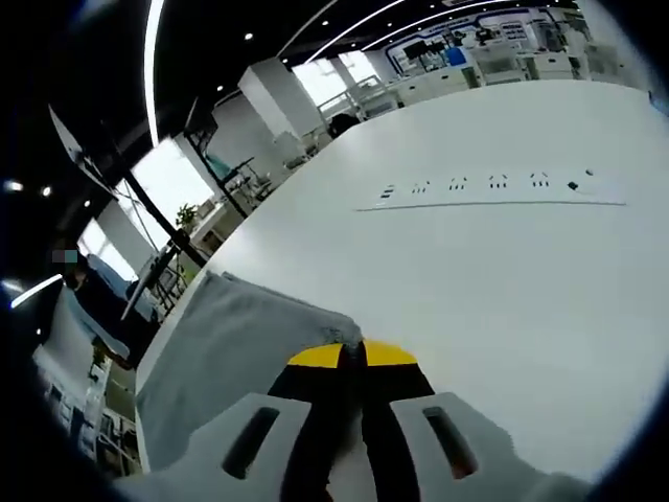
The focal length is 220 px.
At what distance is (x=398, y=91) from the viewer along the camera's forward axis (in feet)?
7.076

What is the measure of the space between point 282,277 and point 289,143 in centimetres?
347.5

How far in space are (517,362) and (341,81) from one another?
666.8 centimetres

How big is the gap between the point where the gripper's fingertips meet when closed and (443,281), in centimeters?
6.2

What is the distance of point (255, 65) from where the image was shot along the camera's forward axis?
2.999 meters

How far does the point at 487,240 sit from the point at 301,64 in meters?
6.233

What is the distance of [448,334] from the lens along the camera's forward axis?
109mm

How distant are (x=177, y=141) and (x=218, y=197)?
163.5cm

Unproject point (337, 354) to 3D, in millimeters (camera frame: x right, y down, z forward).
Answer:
(-4, 51, 95)

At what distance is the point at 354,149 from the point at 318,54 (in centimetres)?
629.2

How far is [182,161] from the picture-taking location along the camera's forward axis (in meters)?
3.393

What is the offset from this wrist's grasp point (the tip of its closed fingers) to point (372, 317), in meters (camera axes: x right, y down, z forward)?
(0.007, -0.005, 0.020)

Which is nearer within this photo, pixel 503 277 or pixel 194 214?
pixel 503 277

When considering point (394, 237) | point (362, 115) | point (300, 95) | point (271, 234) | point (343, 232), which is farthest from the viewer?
point (300, 95)

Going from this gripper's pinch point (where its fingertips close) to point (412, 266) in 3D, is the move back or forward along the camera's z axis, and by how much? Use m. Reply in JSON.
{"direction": "forward", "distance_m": 0.035}

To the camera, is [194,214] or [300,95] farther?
[300,95]

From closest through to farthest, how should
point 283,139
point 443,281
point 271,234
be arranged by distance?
1. point 443,281
2. point 271,234
3. point 283,139

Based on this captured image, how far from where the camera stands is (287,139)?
316.5 cm

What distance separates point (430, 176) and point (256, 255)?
290 mm

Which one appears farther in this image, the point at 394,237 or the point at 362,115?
the point at 362,115

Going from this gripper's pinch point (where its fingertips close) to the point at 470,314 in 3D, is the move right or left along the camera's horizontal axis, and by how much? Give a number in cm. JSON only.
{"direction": "right", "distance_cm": 6.1}

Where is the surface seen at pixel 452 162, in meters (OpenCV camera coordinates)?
(0.131, -0.102, 0.240)

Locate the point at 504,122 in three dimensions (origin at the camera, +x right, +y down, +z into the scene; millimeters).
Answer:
(249, -192, 245)

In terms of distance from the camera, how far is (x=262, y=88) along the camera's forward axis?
324.6cm

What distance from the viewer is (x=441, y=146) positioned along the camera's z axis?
0.289 meters

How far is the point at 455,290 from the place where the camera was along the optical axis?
0.418 ft

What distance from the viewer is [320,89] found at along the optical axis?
4.533 metres
